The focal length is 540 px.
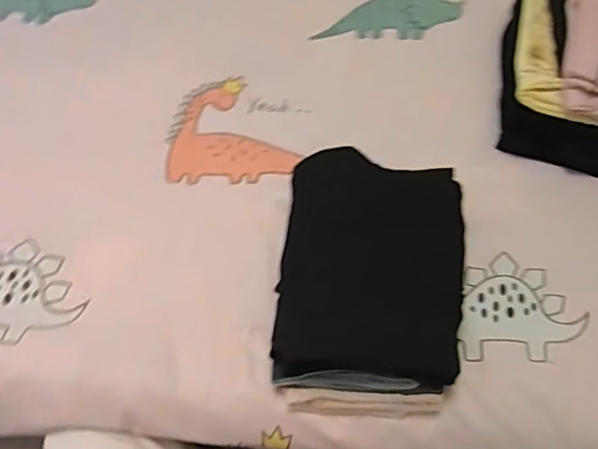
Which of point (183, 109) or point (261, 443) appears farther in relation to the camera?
point (183, 109)

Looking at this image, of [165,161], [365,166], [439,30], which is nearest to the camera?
[365,166]

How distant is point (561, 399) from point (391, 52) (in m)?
0.591

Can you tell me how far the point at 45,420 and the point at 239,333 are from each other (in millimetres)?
228

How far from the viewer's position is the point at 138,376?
61.8cm

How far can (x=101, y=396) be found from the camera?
609 mm

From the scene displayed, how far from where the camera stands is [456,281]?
62.6 cm

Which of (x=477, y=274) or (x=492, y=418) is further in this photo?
(x=477, y=274)

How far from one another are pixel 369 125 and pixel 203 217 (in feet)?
0.929

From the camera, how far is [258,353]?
62.7 cm

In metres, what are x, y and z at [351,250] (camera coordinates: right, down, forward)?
(0.062, 0.031, 0.622)

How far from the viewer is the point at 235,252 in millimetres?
702

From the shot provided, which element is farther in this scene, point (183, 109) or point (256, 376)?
point (183, 109)

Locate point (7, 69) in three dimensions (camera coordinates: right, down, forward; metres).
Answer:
(-0.439, -0.233, 0.886)

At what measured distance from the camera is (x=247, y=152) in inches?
31.11

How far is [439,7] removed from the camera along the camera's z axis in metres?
0.918

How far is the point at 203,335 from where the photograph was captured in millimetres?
639

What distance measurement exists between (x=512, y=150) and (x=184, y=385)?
553 millimetres

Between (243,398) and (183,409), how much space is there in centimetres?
6.7

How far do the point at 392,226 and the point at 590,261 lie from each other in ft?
0.947

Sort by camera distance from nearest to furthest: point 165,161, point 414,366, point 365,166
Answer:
point 414,366, point 365,166, point 165,161

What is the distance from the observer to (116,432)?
2.067 ft

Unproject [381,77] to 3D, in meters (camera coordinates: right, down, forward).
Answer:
(0.137, -0.238, 0.884)
